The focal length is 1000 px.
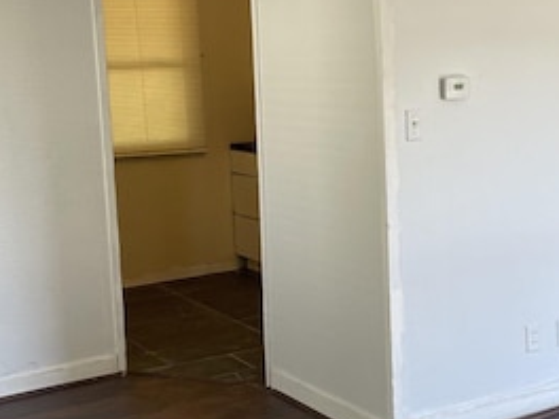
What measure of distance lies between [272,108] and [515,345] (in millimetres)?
1426

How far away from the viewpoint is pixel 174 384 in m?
4.73

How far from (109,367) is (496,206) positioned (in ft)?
6.83

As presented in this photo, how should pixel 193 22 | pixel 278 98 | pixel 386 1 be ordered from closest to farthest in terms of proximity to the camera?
pixel 386 1
pixel 278 98
pixel 193 22

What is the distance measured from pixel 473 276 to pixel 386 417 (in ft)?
2.07

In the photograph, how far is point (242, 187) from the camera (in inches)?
269

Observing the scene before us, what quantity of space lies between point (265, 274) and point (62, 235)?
974mm

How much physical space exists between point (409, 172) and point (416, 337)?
0.62 meters

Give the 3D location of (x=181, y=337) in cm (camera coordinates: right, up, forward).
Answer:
(-51, -68, 549)

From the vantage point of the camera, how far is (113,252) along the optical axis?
4.91 metres

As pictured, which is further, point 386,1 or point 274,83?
point 274,83

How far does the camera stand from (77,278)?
482 cm

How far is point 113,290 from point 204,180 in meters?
2.11

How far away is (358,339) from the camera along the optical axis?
392 cm

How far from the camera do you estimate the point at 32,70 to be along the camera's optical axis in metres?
4.63

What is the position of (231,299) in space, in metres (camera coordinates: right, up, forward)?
(-0.28, -0.55, 6.27)

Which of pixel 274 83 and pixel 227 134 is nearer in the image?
pixel 274 83

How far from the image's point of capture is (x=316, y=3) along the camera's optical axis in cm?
392

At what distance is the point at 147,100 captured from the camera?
21.9 ft

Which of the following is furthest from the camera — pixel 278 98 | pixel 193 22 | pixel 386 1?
pixel 193 22

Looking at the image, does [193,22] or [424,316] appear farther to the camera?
[193,22]

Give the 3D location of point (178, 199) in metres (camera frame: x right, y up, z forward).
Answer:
(-0.66, 0.07, 6.84)

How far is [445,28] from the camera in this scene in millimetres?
3664
